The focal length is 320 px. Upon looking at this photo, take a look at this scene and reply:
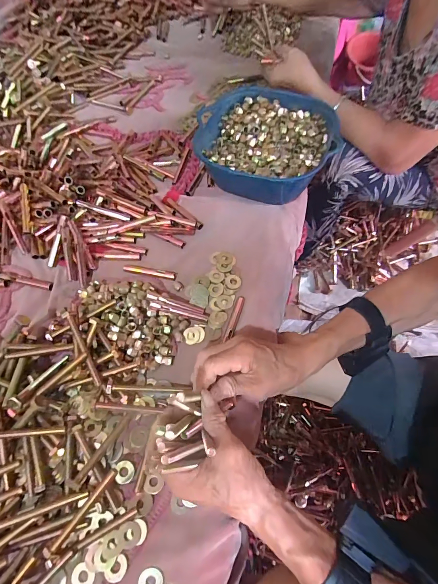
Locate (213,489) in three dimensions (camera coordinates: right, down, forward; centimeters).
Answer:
(-0.4, 18.9, 27.9)

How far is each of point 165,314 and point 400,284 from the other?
311 mm

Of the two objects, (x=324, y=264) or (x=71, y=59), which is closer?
(x=71, y=59)

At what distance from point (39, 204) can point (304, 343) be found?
1.522ft

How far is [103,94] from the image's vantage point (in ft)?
2.53

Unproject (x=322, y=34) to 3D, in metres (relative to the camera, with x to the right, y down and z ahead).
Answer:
(0.278, -0.659, 0.904)

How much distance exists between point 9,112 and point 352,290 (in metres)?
0.94

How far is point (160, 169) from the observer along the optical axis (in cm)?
63.2

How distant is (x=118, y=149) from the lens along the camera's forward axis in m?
0.65

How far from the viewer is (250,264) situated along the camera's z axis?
1.664 ft

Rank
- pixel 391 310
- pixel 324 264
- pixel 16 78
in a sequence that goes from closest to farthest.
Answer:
1. pixel 391 310
2. pixel 16 78
3. pixel 324 264

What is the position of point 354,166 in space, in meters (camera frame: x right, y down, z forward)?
(0.267, -0.234, 0.638)

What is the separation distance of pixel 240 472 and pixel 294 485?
414 mm

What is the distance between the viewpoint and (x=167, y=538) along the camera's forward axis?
317 millimetres

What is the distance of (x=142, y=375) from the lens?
0.42 metres

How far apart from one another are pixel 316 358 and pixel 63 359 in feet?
1.10

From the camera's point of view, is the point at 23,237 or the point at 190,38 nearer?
the point at 23,237

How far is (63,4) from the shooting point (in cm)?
88.7

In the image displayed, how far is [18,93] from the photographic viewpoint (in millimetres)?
702

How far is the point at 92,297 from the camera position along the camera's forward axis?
0.47 metres

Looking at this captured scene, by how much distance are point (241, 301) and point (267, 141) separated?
0.31m

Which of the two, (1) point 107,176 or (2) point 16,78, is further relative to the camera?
(2) point 16,78

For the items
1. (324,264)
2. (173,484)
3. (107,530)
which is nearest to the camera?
(173,484)
